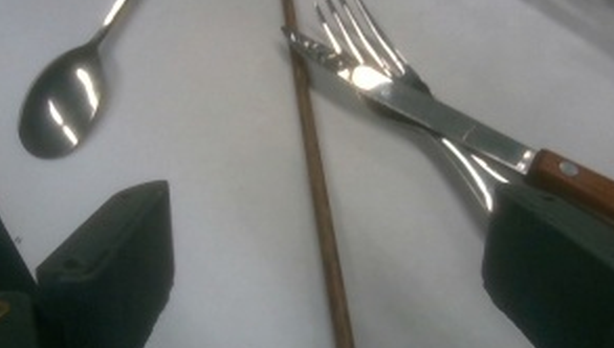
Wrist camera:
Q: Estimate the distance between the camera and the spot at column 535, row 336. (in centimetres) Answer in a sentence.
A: I'd estimate 8.4 centimetres.
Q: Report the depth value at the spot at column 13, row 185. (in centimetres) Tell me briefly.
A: 18.1 centimetres or so.
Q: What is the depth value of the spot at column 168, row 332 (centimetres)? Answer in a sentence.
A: The depth is 15.4 centimetres.
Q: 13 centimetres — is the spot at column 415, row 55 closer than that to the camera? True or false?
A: false
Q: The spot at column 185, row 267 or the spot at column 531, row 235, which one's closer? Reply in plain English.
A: The spot at column 531, row 235, by the look of it.
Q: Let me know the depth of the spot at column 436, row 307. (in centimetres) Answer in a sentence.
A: It's about 15.0 centimetres away.
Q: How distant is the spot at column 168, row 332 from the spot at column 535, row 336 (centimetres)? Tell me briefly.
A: About 11.5 centimetres apart.
